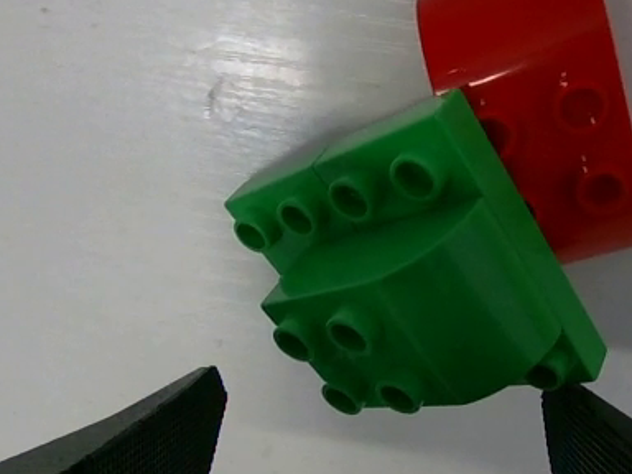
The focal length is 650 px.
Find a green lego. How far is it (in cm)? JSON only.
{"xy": [425, 292], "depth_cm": 10.8}
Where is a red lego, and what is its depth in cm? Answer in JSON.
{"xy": [515, 35], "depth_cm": 10.5}
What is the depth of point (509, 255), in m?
0.109
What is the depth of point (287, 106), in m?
0.138
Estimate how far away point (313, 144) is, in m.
0.142
